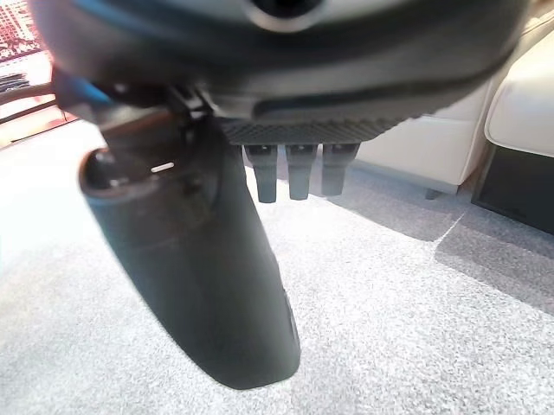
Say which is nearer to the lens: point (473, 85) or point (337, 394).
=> point (473, 85)
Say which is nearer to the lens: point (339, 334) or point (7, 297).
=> point (339, 334)
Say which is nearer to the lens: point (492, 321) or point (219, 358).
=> point (219, 358)
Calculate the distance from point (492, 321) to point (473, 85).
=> 526 mm
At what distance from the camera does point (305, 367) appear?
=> 425 mm
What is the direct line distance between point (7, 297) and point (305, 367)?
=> 844 mm
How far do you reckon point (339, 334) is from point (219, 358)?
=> 412 mm
